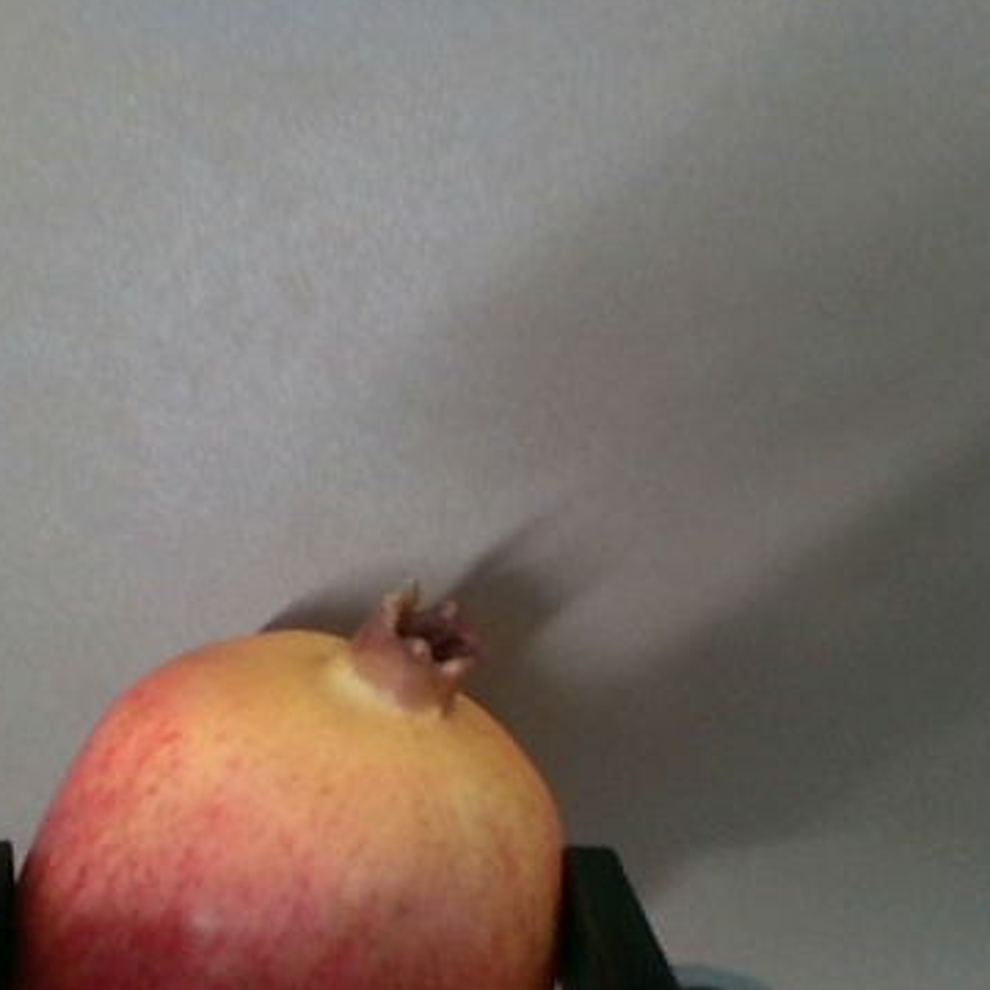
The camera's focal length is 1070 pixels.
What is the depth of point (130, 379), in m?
0.181
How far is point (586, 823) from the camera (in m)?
0.178
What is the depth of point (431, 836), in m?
0.131
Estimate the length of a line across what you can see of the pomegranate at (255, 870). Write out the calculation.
Actual size ≈ 7.1 cm
Endpoints: (23, 870), (558, 870)
Apparent size = 558 - 23 = 535 px
